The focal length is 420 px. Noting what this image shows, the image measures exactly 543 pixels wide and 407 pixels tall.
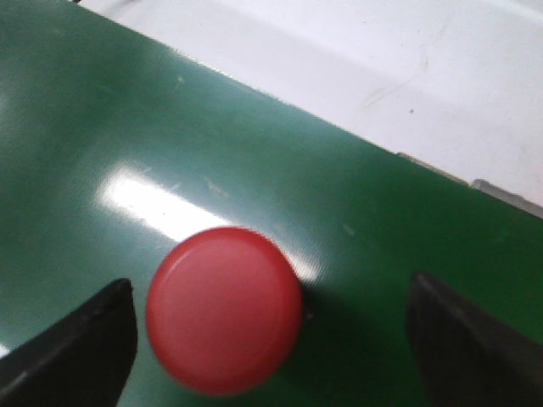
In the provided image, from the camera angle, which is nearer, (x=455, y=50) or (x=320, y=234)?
(x=320, y=234)

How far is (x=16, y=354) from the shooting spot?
0.08 m

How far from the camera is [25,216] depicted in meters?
0.19

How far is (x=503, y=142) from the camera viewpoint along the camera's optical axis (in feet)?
0.83

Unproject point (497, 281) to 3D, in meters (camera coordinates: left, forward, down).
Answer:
(-0.091, 0.167, 0.035)

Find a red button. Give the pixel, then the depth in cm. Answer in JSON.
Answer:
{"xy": [225, 309], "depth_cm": 10.2}

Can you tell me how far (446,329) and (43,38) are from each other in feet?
0.73

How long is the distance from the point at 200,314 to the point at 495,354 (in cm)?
6.3

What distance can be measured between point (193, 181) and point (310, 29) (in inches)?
6.08

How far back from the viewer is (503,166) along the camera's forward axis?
24.8 centimetres

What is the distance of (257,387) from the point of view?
0.541 feet

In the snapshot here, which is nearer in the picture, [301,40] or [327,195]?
[327,195]

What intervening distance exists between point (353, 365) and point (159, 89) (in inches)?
5.89

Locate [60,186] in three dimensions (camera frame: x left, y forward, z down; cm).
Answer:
(9.5, 19.3, -0.3)

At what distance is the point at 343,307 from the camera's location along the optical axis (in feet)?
0.56

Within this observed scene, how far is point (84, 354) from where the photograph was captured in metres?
0.09

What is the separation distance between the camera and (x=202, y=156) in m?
0.19

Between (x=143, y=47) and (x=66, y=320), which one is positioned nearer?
(x=66, y=320)
